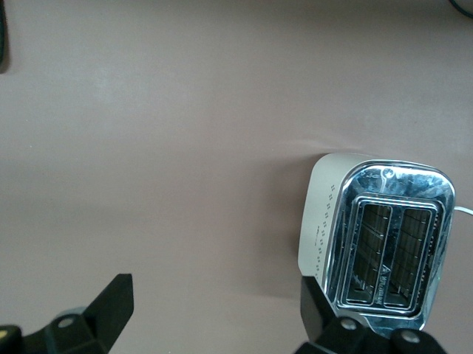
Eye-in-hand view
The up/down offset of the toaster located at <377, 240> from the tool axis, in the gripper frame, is 0.048 meters down.
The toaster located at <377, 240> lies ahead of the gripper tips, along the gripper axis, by 0.209 meters.
